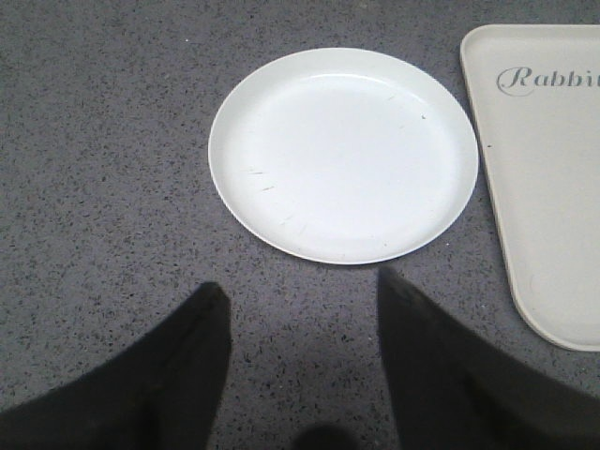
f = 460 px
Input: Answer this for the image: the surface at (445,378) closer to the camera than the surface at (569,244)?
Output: yes
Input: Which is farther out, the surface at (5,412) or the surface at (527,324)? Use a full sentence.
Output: Between the surface at (5,412) and the surface at (527,324), the object deeper in the scene is the surface at (527,324).
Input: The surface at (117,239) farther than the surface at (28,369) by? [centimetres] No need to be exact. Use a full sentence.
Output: The camera's distance to the surface at (117,239) is greater than its distance to the surface at (28,369) by 4 cm.
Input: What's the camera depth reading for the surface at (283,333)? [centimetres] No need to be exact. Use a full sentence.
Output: The estimated depth of the surface at (283,333) from the camera is 27 cm.
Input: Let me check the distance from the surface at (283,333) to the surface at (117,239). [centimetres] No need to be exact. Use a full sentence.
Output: The segment joining the surface at (283,333) and the surface at (117,239) has a length of 13 cm.
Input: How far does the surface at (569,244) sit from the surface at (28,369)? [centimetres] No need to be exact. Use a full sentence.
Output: Taking depth into account, the surface at (28,369) and the surface at (569,244) are 34 cm apart.
